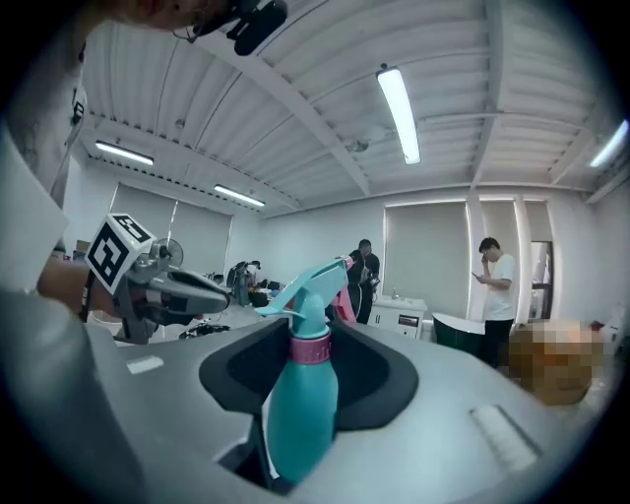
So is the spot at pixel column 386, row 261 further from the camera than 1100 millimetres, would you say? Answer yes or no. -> yes
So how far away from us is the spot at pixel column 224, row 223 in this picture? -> 411.0 centimetres
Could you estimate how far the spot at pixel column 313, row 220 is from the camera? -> 367.5 centimetres
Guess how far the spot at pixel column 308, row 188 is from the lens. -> 308.5 centimetres
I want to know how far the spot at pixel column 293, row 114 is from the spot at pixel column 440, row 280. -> 317.3 centimetres
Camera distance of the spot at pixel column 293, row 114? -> 133.8 centimetres
